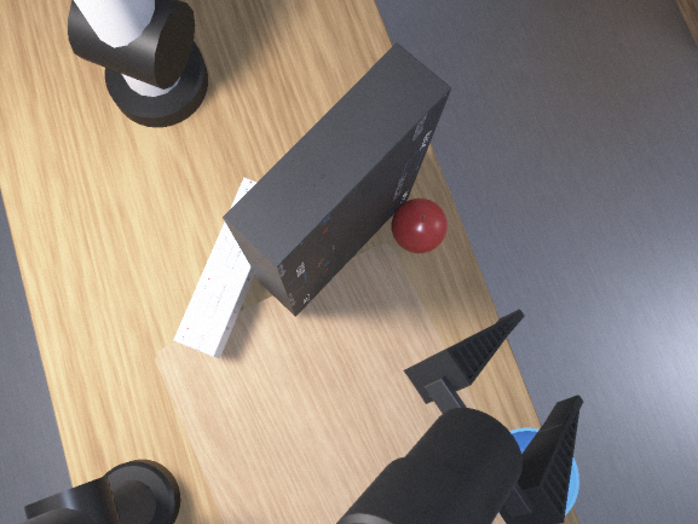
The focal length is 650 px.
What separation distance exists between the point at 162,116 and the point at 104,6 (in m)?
0.18

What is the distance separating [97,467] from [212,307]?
8.45 inches

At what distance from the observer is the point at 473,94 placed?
1.58m

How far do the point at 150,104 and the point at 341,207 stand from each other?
36.3cm

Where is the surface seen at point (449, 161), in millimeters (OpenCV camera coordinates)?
(234, -235, 1539)

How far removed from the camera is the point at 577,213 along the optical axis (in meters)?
1.52

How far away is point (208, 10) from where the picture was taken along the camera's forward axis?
2.616ft

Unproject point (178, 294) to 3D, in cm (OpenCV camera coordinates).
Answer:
(-19.4, 3.7, 72.2)

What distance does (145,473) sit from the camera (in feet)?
2.12

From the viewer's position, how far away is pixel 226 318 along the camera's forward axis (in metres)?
0.68

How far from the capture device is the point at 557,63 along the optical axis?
1.60 m

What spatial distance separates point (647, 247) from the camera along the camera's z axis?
151.0 cm

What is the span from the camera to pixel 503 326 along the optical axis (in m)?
0.46

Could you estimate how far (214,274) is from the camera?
68.6cm

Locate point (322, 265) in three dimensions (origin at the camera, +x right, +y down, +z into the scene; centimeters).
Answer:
(-2.5, 0.3, 60.6)
